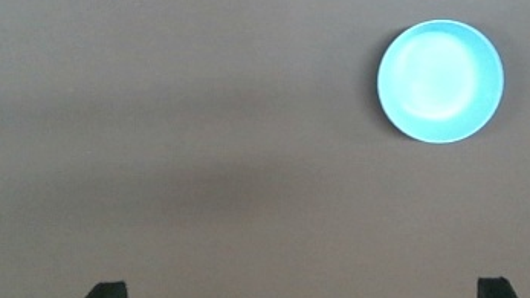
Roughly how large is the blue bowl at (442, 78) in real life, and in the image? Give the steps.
Real span ≈ 12.3 cm
Opposite edges: (378, 81), (503, 81)
Span in the image = 503 - 378 = 125 px
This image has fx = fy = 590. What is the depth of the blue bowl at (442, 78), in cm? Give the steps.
Depth = focal length × real span / span in the image = 590 × 12.3 / 125 = 58.1 cm
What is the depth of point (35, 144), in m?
0.623
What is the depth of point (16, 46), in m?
0.613
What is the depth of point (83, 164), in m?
0.625
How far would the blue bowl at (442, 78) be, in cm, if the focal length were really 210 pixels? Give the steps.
Depth = focal length × real span / span in the image = 210 × 12.3 / 125 = 20.7 cm
